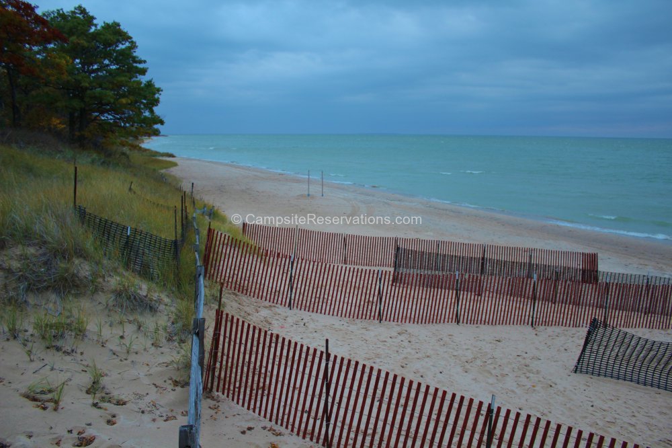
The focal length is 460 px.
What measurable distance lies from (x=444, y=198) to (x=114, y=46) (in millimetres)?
28526

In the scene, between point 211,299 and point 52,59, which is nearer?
point 211,299

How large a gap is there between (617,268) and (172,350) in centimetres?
1986

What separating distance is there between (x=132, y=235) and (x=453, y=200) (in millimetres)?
35592

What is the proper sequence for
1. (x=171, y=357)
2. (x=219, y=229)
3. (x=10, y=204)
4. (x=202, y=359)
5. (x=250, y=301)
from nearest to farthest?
(x=202, y=359) → (x=171, y=357) → (x=10, y=204) → (x=250, y=301) → (x=219, y=229)

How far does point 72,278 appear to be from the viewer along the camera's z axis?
6645 millimetres

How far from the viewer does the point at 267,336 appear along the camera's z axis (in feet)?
28.3

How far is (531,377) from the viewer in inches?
312

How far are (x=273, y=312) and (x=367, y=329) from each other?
77.2 inches

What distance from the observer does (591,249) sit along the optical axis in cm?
2367

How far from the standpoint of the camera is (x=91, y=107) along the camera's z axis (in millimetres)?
24484

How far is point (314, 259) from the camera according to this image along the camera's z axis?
637 inches

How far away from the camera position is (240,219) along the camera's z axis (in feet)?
78.1

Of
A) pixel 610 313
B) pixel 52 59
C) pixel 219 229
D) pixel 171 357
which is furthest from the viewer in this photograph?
pixel 52 59

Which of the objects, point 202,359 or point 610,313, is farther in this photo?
point 610,313

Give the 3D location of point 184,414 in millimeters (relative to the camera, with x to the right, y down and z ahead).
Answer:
(-1660, 2087, 5055)

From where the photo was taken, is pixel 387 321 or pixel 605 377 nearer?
pixel 605 377

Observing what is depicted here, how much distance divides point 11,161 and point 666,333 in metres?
18.7

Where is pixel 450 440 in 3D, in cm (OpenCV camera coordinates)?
(119, 224, 479)

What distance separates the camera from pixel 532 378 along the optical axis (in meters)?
7.89

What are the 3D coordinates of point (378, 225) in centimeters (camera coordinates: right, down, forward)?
(238, 9, 2577)

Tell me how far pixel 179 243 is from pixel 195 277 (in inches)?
31.9

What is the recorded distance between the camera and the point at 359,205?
33375 millimetres
